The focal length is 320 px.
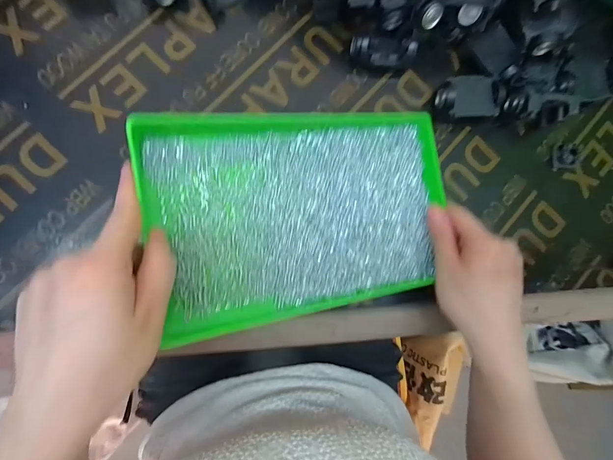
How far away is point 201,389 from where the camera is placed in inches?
15.24

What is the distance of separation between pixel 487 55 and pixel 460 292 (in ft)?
0.792

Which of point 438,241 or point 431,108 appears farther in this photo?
point 431,108

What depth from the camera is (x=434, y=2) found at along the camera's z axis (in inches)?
10.76

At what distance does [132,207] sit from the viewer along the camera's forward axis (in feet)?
0.627

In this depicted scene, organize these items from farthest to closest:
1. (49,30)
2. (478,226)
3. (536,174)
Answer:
(536,174)
(49,30)
(478,226)

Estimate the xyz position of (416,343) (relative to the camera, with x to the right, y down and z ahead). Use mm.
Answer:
(221, 228, 636)

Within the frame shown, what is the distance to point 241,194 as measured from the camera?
0.812ft

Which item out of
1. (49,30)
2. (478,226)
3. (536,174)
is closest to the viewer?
(478,226)

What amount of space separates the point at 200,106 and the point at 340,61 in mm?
146

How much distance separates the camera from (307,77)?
1.026 feet

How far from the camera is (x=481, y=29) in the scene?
11.69 inches

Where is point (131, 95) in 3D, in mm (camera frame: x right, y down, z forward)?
(-161, -124, 290)

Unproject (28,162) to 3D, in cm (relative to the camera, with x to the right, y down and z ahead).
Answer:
(-24.2, -5.9, 27.5)

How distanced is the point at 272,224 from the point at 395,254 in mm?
114

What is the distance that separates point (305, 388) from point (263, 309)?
0.536 feet

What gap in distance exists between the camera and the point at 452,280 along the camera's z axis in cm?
25.2

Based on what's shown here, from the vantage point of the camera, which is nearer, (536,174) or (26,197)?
(26,197)

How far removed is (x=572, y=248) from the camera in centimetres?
33.1

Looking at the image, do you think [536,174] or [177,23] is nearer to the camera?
[177,23]

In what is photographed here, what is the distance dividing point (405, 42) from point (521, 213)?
20.8 cm

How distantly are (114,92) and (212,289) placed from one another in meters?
0.206

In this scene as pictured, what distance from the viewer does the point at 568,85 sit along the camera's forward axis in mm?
320
